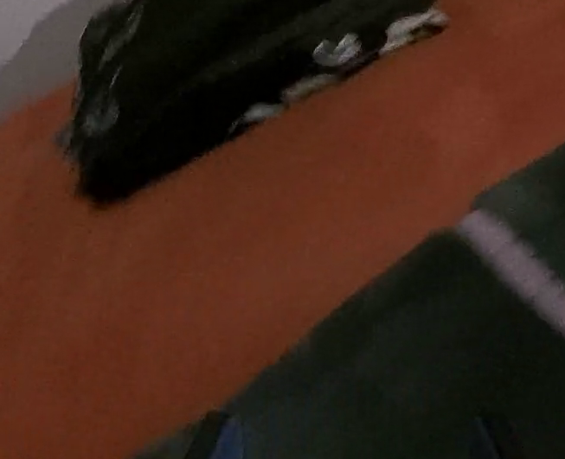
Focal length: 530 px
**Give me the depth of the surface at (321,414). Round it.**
0.22 m

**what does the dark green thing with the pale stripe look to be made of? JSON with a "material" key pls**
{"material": "fabric"}

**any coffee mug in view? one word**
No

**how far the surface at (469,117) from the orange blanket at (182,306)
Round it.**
0.22 m

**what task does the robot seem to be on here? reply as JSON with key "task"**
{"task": "handling or folding cloth"}

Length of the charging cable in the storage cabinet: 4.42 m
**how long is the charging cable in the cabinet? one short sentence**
The charging cable is 4.42 m long.

